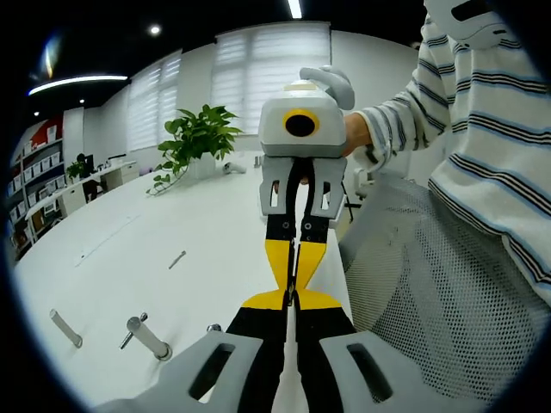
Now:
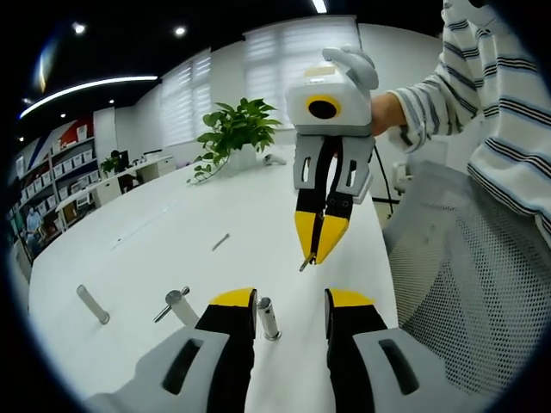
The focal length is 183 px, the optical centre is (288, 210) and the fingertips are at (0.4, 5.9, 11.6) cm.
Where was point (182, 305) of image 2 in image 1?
[143, 332]
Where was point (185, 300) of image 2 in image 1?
[145, 326]
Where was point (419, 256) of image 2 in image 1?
[377, 271]
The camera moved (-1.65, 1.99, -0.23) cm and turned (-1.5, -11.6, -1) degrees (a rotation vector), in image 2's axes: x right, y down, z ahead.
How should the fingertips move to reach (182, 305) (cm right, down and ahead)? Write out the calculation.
Same point in image 1: (143, 332)
Lens distortion: too large to triangulate
Depth: about 13.1 cm
Right of the camera: about -9.7 cm
Down from the camera: about 8.9 cm
From the fingertips = (right, down, depth) - fingertips = (-9.7, 8.9, 13.1) - (0.4, 5.9, 11.6) = (-10.1, 3.0, 1.5) cm
Would closing now pinch that exact spot? no
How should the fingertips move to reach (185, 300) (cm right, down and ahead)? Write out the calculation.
Same point in image 1: (145, 326)
Lens distortion: too large to triangulate
Depth: about 13.8 cm
Right of the camera: about -9.8 cm
Down from the camera: about 8.6 cm
From the fingertips = (right, down, depth) - fingertips = (-9.8, 8.6, 13.8) - (0.4, 5.9, 11.6) = (-10.2, 2.7, 2.2) cm
Would closing now pinch that exact spot? no
